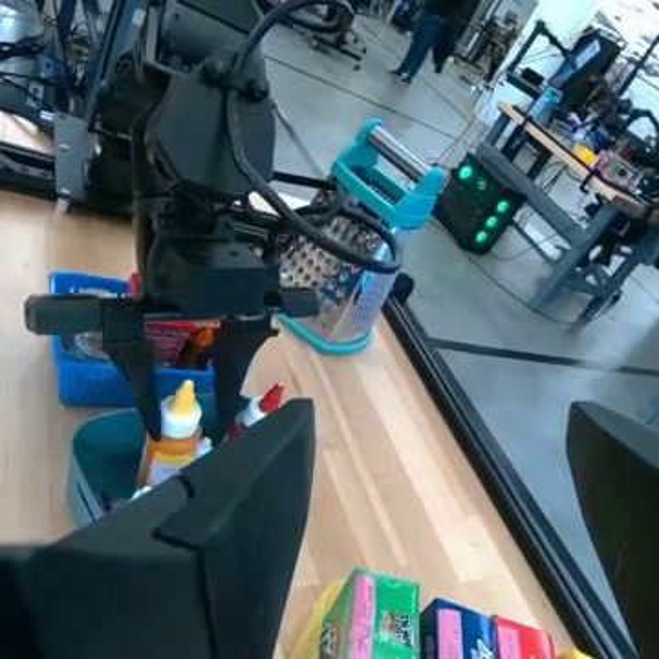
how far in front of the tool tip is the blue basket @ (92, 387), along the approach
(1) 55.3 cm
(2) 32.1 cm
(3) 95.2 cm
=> (2) 32.1 cm
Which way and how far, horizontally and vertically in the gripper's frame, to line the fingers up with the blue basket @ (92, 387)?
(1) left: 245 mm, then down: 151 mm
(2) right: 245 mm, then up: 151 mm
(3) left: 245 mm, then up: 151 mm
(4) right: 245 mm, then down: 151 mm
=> (1) left: 245 mm, then down: 151 mm
